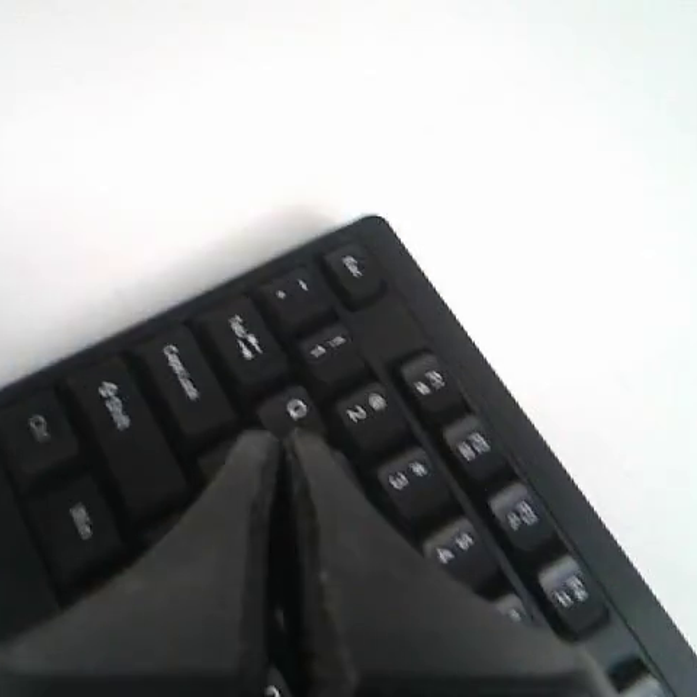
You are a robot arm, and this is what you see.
### Does the keyboard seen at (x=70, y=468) lie on the left-hand or right-hand side of the gripper? Answer in a sentence.
To reach the keyboard, the hand has to go left.

### Project the fingertip-to-keyboard vector onto the approach axis: how long is it in inches? No need to be exact. Answer in a sentence.
Along the tool axis, the keyboard sits beyond the tool tip by 2 inches.

